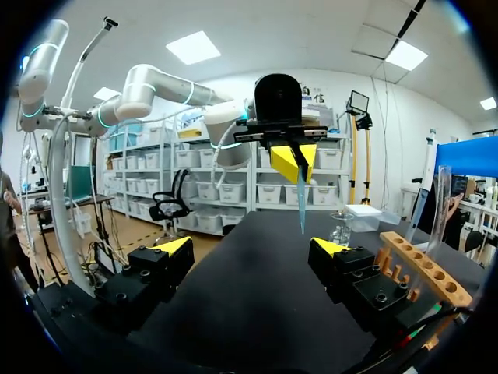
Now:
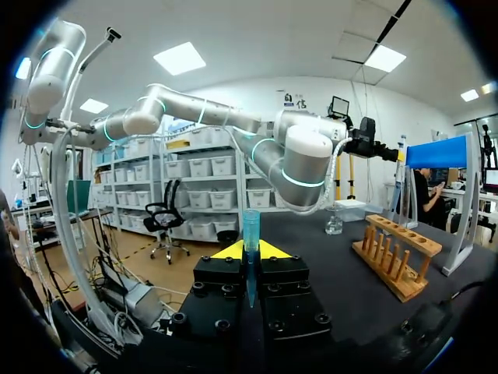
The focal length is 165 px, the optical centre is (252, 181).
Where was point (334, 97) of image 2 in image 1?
[353, 92]
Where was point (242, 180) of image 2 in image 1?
[252, 173]
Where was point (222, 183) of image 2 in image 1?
[232, 175]
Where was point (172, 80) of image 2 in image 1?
[186, 69]
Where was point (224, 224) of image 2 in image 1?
[231, 217]
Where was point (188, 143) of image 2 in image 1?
[200, 133]
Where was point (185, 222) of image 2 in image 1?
[192, 213]
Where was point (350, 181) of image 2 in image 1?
[366, 182]
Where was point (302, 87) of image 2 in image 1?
[320, 81]
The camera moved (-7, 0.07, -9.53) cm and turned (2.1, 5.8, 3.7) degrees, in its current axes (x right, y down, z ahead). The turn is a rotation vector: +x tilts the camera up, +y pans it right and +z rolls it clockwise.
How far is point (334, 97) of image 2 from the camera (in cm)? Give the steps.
Match in image 1: (353, 92)
Lens distortion: too large to triangulate
Estimated depth ≈ 153.2 cm
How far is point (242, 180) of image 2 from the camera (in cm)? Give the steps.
Match in image 1: (252, 173)
Lens distortion: small
With the camera's turn undone = (252, 173) rotated by (-2.1, -5.8, -3.7) degrees = (235, 180)
Shift in x = 235 - 242 = -7 px, too small to triangulate
Estimated depth ≈ 200.0 cm
